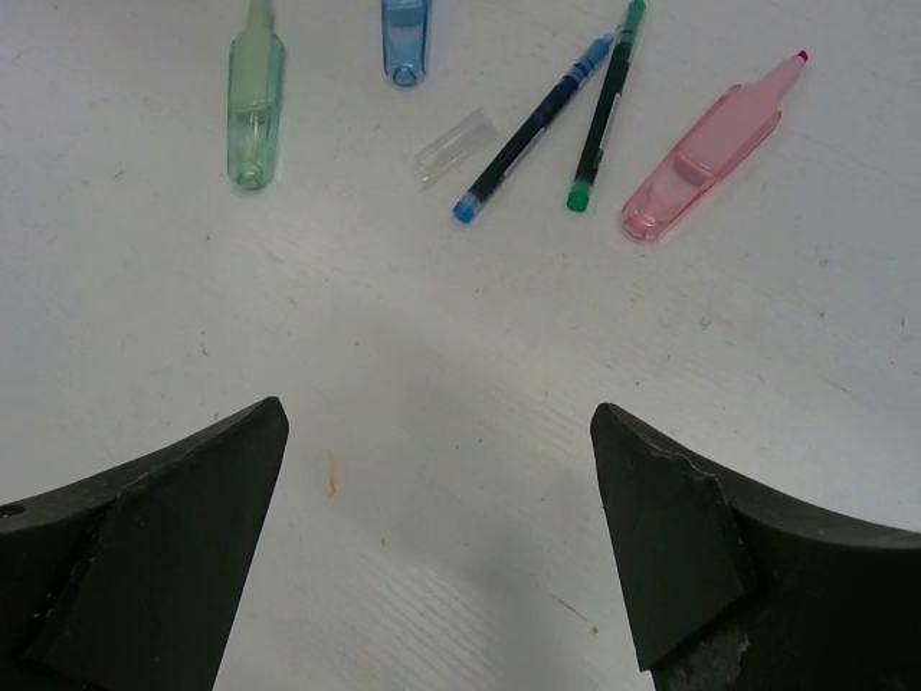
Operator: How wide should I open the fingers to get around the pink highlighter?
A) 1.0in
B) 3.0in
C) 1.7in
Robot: A
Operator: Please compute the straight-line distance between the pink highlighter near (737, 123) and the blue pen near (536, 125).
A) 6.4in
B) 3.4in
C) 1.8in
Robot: B
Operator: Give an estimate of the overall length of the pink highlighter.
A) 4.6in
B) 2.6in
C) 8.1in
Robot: A
